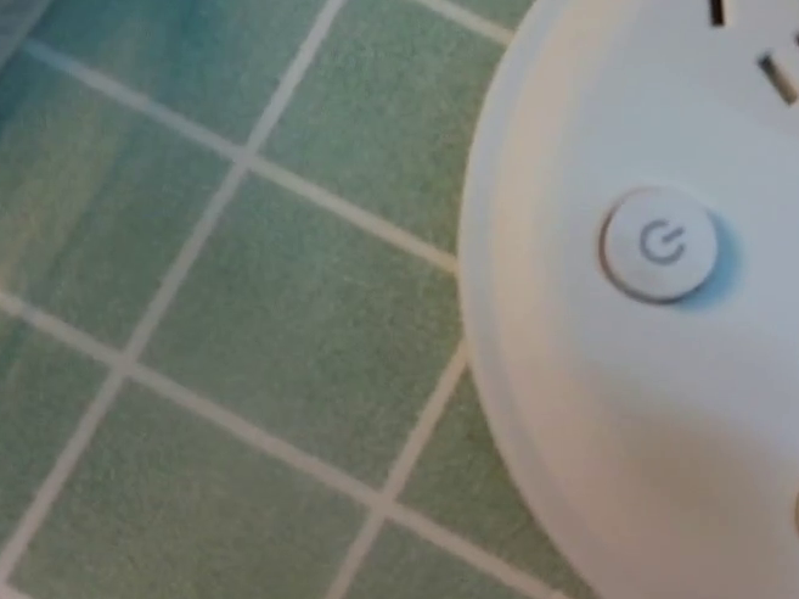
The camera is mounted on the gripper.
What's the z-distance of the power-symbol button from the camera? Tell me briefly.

Around 14.2 cm.

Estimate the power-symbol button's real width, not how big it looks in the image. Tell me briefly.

1.5 cm

